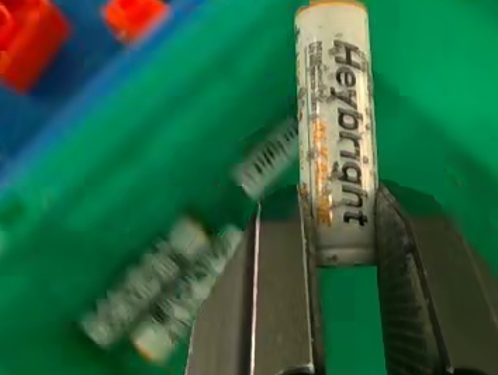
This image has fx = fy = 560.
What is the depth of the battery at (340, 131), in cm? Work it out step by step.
Physical span ≈ 1.4 cm
Edges: (299, 133), (374, 131)
Apparent span = √((374 - 299)² + (133 - 131)²) = 75 px
Distance = focal length × physical span / apparent span = 560 × 1.4 / 75 = 10.5 cm
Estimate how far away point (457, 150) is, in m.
0.157
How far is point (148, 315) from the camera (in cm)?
16.5
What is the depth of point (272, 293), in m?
0.066
